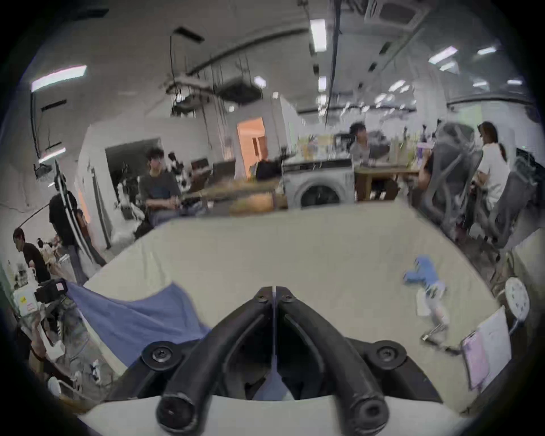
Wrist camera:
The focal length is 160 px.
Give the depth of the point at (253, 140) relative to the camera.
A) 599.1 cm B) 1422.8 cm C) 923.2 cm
A
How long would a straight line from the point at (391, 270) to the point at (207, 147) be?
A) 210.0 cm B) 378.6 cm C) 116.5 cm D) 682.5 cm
D
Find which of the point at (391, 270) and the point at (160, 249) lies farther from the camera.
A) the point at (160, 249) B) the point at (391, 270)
A
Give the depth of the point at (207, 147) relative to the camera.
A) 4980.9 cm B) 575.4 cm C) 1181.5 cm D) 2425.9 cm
B
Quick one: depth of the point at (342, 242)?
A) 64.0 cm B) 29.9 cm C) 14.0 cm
A
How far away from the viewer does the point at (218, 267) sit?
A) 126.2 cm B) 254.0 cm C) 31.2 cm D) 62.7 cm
D
